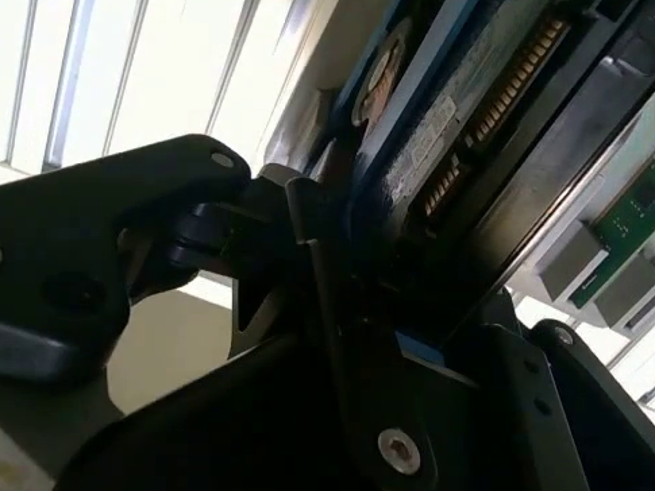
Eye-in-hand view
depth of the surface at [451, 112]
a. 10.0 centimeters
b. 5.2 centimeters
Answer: a
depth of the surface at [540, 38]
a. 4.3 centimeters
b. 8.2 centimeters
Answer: b
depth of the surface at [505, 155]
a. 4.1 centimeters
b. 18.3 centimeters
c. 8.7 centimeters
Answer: c
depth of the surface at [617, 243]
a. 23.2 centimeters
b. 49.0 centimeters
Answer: a
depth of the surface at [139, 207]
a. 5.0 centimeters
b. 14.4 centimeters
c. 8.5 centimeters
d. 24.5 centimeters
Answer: c
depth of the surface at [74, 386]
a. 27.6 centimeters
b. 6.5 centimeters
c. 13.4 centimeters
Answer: b
